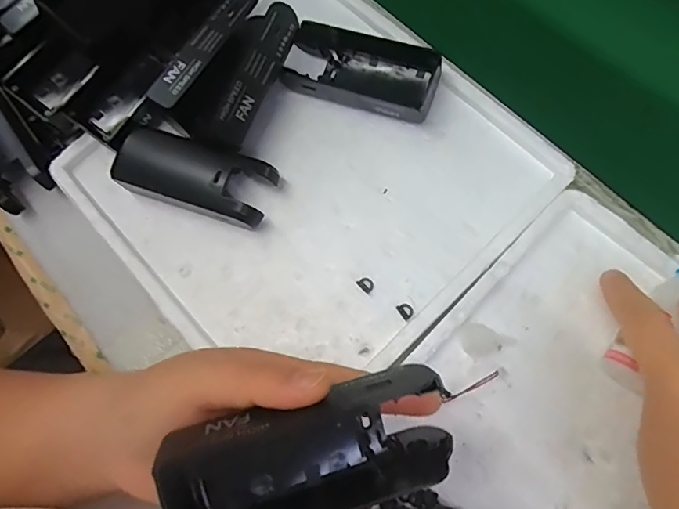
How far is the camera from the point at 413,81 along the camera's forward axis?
1.125ft

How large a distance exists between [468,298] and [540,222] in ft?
0.22

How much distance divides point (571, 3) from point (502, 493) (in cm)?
103.4

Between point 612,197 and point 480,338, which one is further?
point 612,197

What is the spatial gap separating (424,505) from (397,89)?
0.27 metres

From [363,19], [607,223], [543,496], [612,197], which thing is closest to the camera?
[543,496]

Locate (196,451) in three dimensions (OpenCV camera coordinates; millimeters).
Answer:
(-55, 76, 193)

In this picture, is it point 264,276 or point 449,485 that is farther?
point 264,276

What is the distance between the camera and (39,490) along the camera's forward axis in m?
0.25

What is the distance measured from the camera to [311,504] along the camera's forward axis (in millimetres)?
191

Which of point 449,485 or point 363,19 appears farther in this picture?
point 363,19

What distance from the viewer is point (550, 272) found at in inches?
11.30

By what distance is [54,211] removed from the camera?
0.37 meters

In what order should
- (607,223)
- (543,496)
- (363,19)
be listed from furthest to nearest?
(363,19) → (607,223) → (543,496)

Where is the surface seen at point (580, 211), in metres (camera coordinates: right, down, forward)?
(0.151, -0.027, 0.291)

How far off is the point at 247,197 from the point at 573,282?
212mm

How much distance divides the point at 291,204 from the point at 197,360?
143 millimetres

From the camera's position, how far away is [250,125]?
12.87 inches

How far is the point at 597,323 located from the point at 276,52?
27.1 cm

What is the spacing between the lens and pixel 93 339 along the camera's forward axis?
343 mm

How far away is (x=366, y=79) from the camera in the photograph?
1.152 ft

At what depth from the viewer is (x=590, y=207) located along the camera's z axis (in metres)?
0.29

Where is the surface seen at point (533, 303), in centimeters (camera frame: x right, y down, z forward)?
(11.8, 3.0, 28.4)
